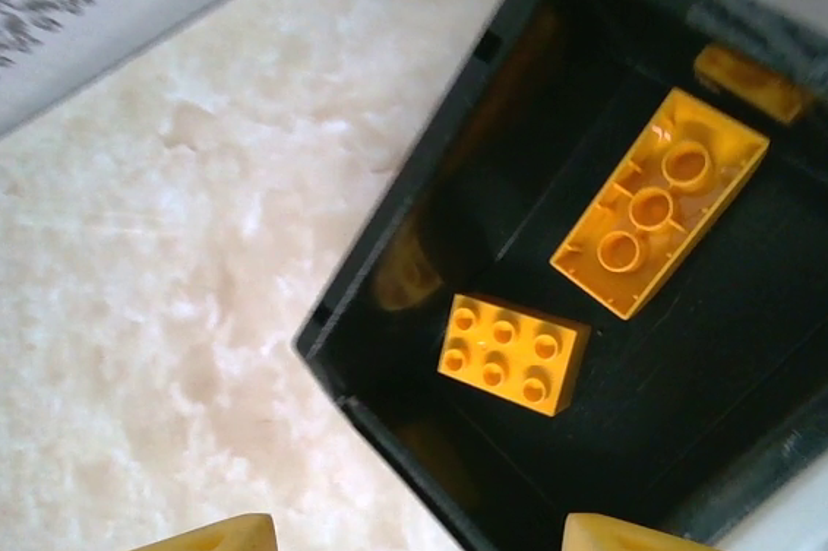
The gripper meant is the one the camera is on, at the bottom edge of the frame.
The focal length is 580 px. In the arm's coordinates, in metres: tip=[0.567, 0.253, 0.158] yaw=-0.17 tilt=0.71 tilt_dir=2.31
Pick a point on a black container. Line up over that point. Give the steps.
Black container: pixel (710, 395)
Spot straight below the gripper: (629, 412)
Error right in the image ≈ 0.026 m
Error up in the image ≈ 0.009 m
Image right, in the arm's axes = (cos(yaw), sin(yaw)) = (cos(-0.17), sin(-0.17)) = (0.986, -0.169)
Image up, in the arm's axes = (-sin(yaw), cos(yaw)) = (0.169, 0.986)
Move = error right × image right + error up × image up = 0.026 × (0.986, -0.169) + 0.009 × (0.169, 0.986) = (0.027, 0.004) m
New position = tip + move = (0.567, 0.253) + (0.027, 0.004) = (0.594, 0.257) m
Length of the move = √(0.027² + 0.004²) = 0.027 m
Lined up before the move (within 0.02 m)? 0.027 ≥ 0.02, so no
